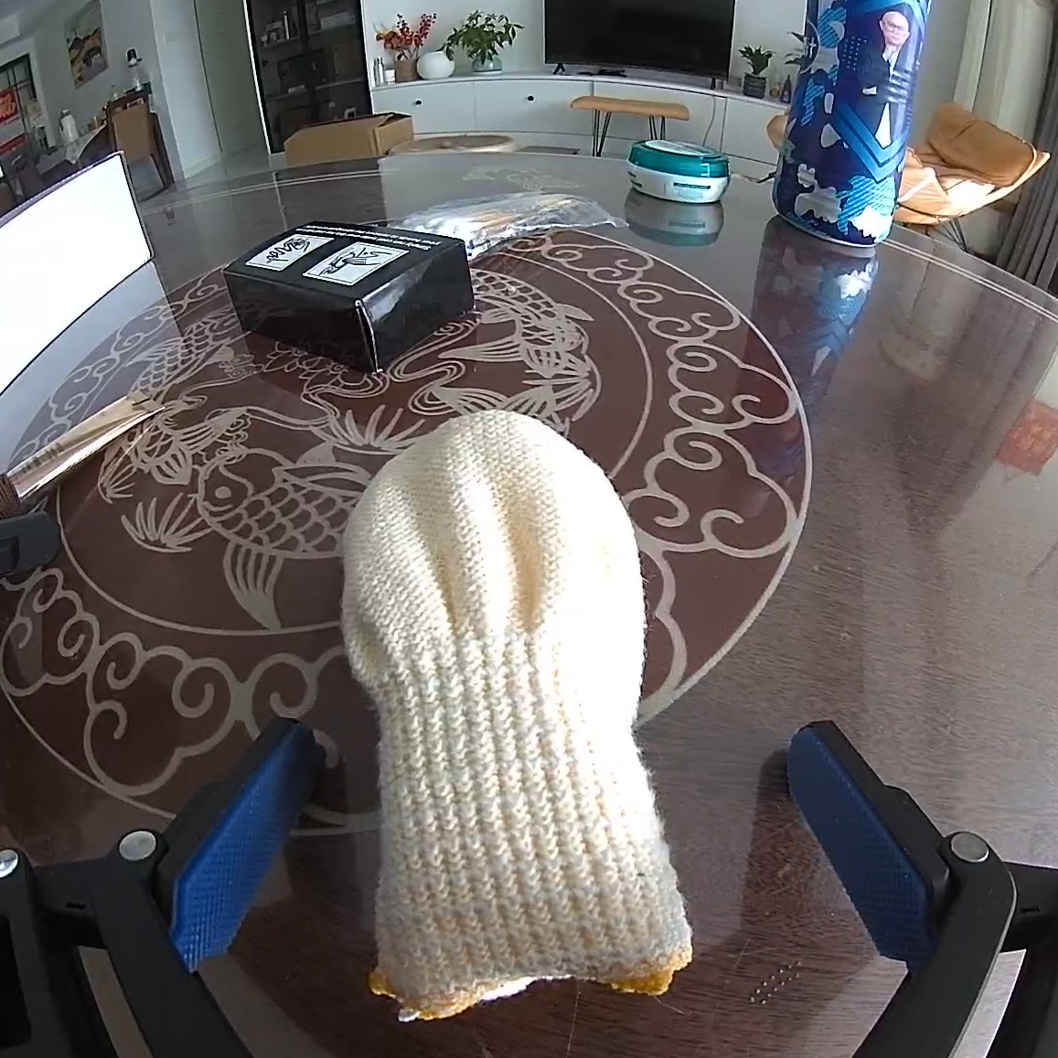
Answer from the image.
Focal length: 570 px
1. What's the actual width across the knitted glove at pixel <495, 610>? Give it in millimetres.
44 millimetres, roughly.
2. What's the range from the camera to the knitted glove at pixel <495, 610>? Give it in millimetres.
It's about 96 millimetres away.
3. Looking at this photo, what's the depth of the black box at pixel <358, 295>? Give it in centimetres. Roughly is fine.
Somewhere near 17 centimetres.
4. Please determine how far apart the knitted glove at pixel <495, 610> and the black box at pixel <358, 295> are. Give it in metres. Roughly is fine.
~0.14 metres
